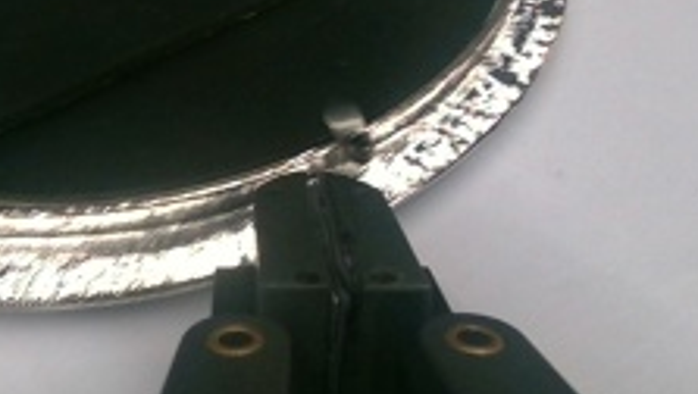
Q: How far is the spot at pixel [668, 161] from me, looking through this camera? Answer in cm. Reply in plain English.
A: The camera is separated from the spot at pixel [668, 161] by 14.1 centimetres.
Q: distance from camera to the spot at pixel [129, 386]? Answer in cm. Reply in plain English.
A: In camera coordinates, the spot at pixel [129, 386] has a depth of 9.9 centimetres.
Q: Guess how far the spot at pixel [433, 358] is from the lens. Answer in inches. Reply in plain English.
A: Measured from the camera, the spot at pixel [433, 358] is 2.6 inches away.
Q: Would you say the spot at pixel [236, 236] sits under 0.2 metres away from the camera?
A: yes
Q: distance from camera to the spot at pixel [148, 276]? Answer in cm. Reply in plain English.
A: Looking through the camera, the spot at pixel [148, 276] is about 8.9 centimetres away.
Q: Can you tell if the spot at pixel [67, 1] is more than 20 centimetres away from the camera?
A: no
